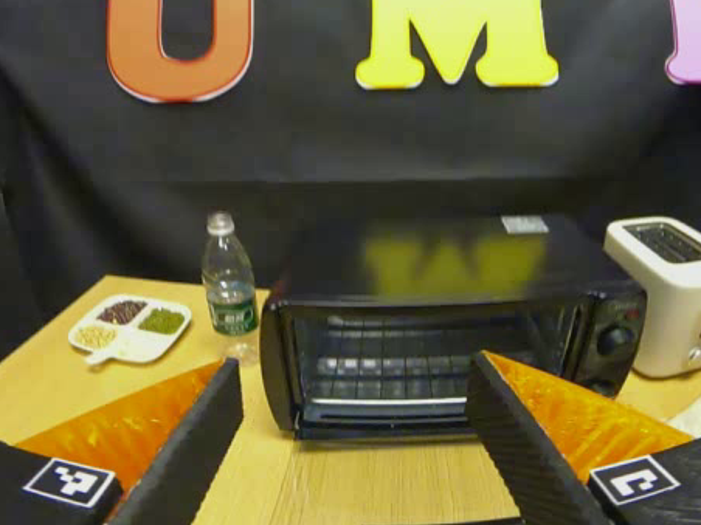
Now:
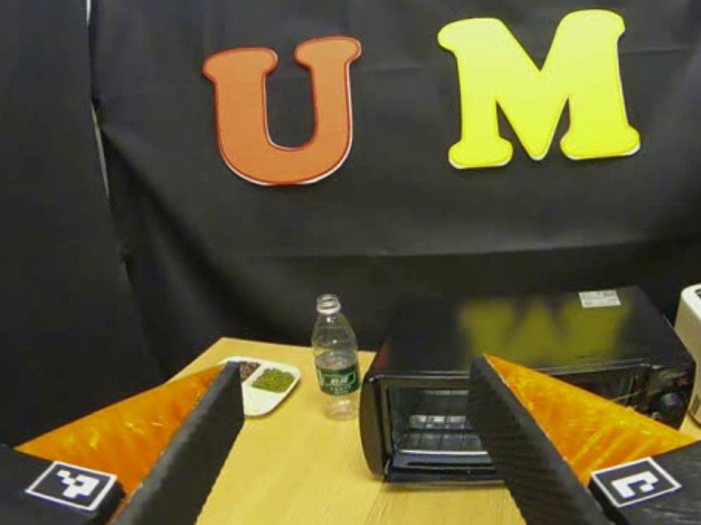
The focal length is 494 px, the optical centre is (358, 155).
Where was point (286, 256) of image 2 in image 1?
[174, 181]
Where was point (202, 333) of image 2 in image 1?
[84, 271]
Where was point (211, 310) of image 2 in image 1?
[94, 244]
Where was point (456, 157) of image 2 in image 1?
[364, 75]
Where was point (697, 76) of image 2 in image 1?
[620, 13]
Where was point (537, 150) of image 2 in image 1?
[450, 73]
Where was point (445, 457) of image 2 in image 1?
[363, 408]
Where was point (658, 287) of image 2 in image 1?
[581, 217]
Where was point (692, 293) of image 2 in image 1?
[619, 228]
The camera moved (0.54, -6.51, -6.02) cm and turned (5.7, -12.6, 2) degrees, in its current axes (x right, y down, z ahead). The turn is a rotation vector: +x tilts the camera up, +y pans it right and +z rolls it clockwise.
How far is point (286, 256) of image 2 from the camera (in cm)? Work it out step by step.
In image 1: (174, 181)
Lens distortion: too large to triangulate
Depth ≈ 85.9 cm
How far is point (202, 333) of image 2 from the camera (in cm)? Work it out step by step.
In image 1: (84, 271)
Lens distortion: too large to triangulate
Depth ≈ 92.5 cm
